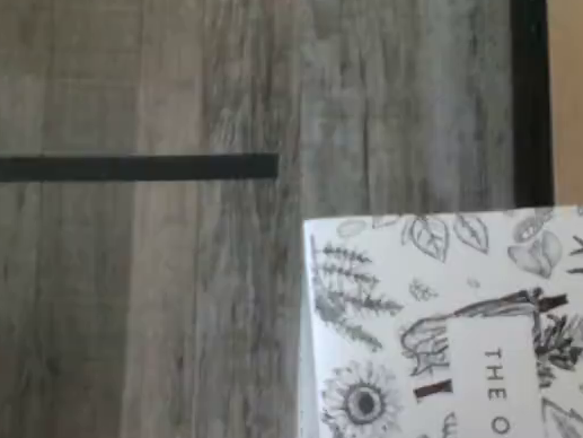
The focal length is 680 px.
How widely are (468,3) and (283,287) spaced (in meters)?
0.25

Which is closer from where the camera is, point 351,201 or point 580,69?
point 580,69

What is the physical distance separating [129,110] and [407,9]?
218 mm

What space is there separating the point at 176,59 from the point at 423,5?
187 millimetres

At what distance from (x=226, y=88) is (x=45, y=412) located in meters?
0.26

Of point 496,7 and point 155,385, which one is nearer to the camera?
point 155,385

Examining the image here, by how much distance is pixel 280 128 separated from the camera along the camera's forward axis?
1.623 ft

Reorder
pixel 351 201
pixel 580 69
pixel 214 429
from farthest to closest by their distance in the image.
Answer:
pixel 351 201 → pixel 214 429 → pixel 580 69

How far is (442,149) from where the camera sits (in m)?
0.49

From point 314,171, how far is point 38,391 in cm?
24.2

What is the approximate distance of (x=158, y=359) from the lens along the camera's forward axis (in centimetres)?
46.3

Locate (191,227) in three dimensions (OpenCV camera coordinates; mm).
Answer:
(-71, 6, 481)

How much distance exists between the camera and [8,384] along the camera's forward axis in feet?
1.51

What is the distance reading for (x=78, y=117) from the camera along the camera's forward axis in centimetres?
49.8

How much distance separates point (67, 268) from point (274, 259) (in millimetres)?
145

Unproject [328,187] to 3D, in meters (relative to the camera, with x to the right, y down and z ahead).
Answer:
(0.027, -0.022, 0.486)

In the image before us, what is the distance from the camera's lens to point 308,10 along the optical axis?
20.20 inches

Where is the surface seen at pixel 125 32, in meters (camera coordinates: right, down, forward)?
(-0.122, -0.137, 0.511)

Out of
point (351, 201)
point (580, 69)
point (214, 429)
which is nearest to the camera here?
point (580, 69)

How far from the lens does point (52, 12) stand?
1.690 feet

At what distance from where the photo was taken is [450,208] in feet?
1.59

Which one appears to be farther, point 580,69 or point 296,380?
point 296,380

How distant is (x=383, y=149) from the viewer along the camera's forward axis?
1.613 feet
